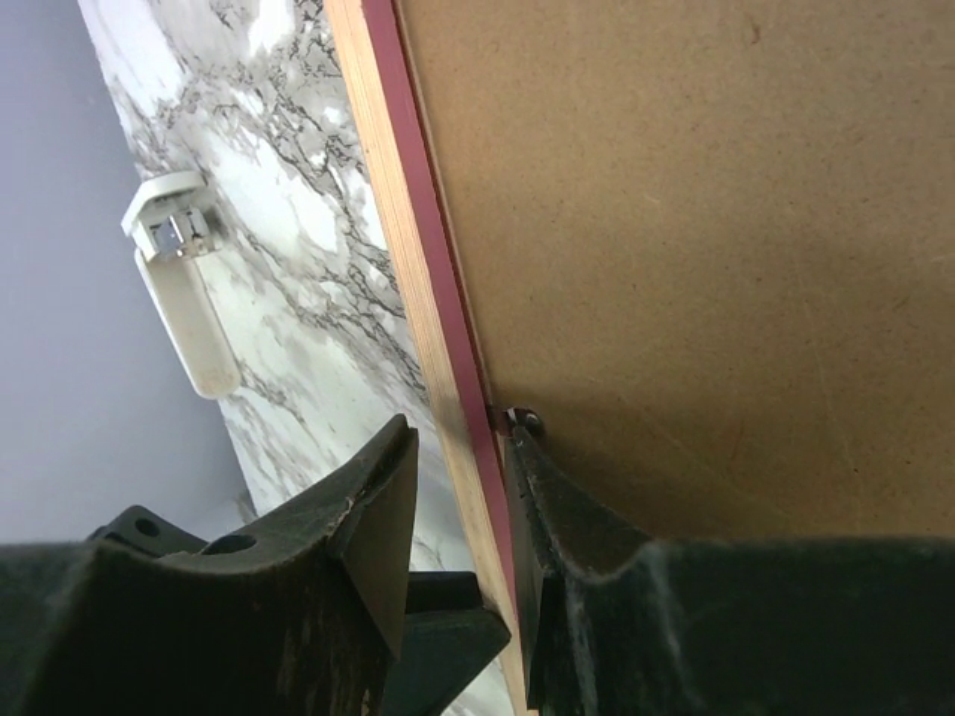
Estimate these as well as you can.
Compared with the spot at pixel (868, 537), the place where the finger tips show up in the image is higher.
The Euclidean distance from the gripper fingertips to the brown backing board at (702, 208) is 3.2 inches.
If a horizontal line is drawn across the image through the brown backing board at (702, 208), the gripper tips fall below it.
